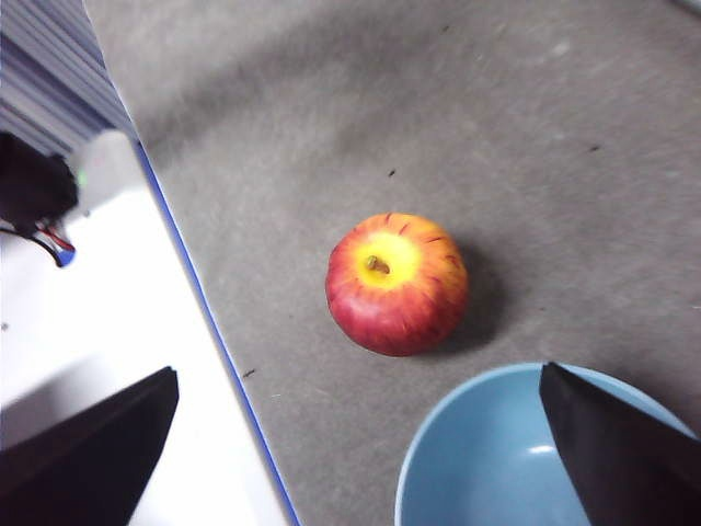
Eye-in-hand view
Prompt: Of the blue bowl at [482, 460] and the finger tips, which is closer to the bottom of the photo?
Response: The blue bowl at [482, 460].

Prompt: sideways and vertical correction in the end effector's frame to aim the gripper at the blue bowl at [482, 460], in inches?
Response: Right: 2.3 inches / down: 4.0 inches.

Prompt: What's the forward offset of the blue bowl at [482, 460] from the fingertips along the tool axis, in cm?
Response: 8.0 centimeters.

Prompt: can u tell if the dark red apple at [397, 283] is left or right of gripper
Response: Right.

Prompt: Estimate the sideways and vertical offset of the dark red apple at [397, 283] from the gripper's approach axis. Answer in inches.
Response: Right: 0.7 inches / down: 0.9 inches.

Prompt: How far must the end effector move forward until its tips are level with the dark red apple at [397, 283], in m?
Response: 0.110 meters.

